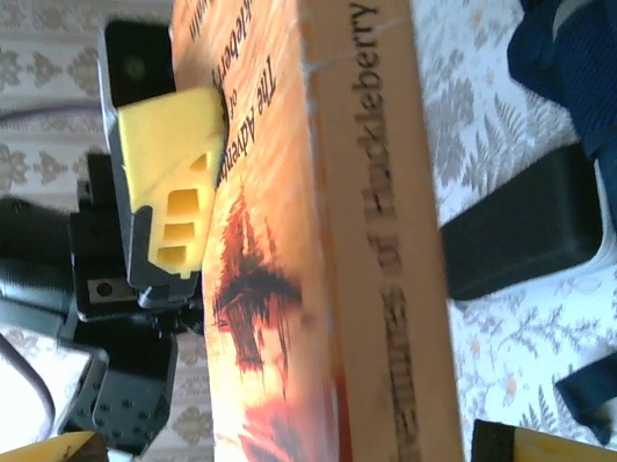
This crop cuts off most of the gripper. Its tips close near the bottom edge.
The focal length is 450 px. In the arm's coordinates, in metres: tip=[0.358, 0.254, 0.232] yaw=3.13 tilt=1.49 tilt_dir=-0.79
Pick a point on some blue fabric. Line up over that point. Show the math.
Blue fabric: pixel (594, 68)
Spot straight below the gripper: (293, 449)
Offset right in the image ≈ -0.056 m, ignoring height (the point only appears right of the landing spot because of the viewpoint)
Offset up in the image ≈ 0.170 m
Image right, in the arm's axes = (cos(yaw), sin(yaw)) = (cos(3.13), sin(3.13)) = (-1.000, 0.012)
Image up, in the arm's axes = (-sin(yaw), cos(yaw)) = (-0.012, -1.000)
Move = offset right × image right + offset up × image up = -0.056 × (-1.000, 0.012) + 0.170 × (-0.012, -1.000) = (0.054, -0.171) m
New position = tip + move = (0.358, 0.254) + (0.054, -0.171) = (0.412, 0.083) m
Distance to move = √(0.054² + (-0.171)²) = 0.179 m
Lined up to begin with (within 0.02 m)? 0.179 ≥ 0.02, so no
